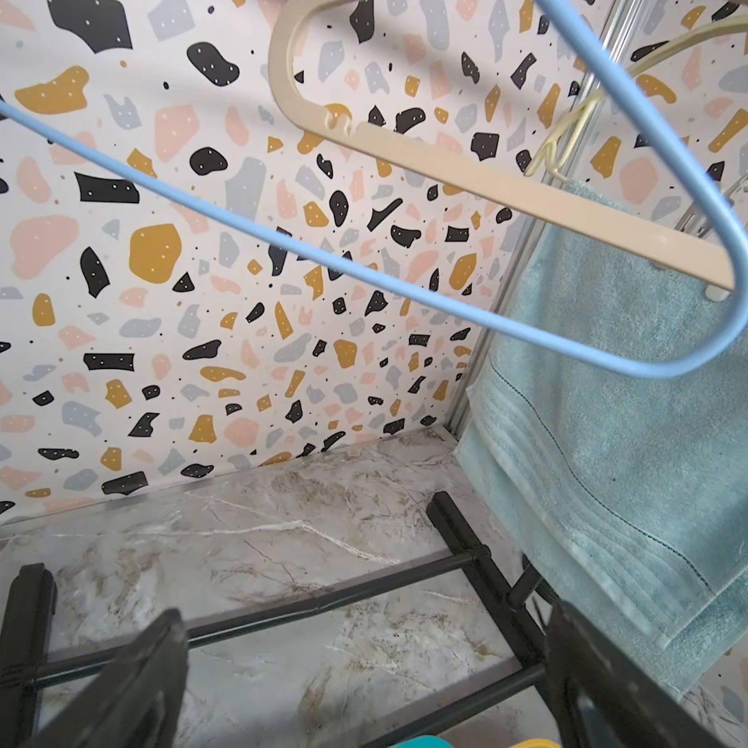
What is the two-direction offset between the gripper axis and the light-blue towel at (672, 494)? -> 23.5 centimetres to the right and 12.3 centimetres down
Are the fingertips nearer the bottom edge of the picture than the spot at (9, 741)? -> no
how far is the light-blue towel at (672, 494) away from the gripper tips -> 32.5 centimetres
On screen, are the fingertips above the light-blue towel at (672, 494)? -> no
